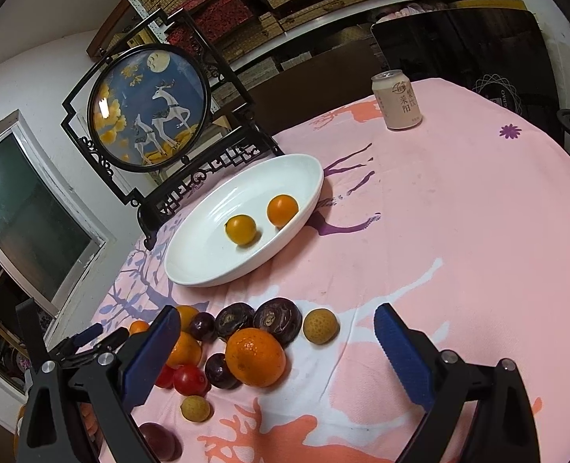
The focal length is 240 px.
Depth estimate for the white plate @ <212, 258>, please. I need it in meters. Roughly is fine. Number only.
0.32
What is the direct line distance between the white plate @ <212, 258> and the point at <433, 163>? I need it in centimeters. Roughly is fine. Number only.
31
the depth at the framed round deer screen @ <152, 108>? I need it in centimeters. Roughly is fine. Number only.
43
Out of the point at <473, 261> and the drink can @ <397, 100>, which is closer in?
point at <473, 261>
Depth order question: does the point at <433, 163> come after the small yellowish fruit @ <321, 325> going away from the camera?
Yes.
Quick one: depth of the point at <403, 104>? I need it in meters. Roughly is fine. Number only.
0.30
